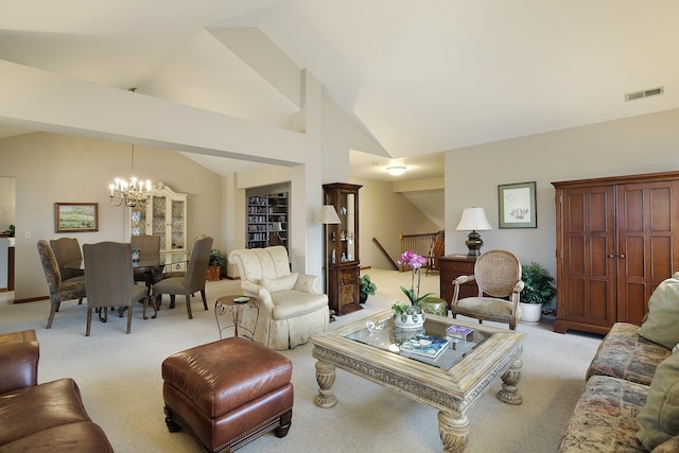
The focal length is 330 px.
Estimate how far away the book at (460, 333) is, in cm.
250.2
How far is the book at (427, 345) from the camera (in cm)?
220.7
